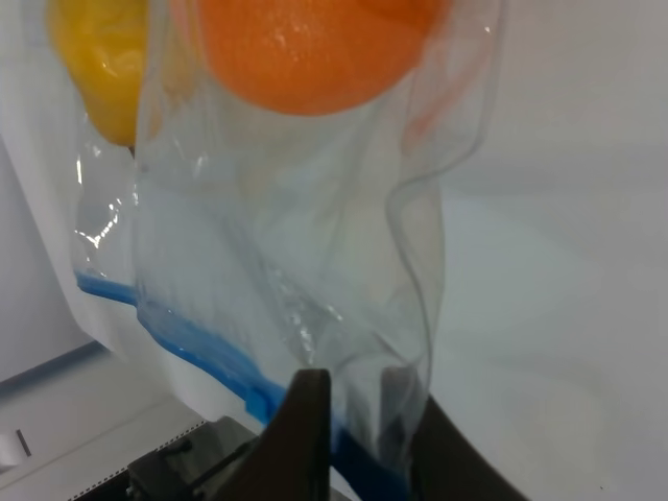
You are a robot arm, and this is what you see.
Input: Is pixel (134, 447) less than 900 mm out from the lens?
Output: no
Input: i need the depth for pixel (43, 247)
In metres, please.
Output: 0.855 m
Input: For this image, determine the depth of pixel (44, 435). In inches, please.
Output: 54.0 in
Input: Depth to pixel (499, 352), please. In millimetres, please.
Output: 266 mm
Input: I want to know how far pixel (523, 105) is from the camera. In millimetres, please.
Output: 215 mm
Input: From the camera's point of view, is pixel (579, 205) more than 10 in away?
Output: no
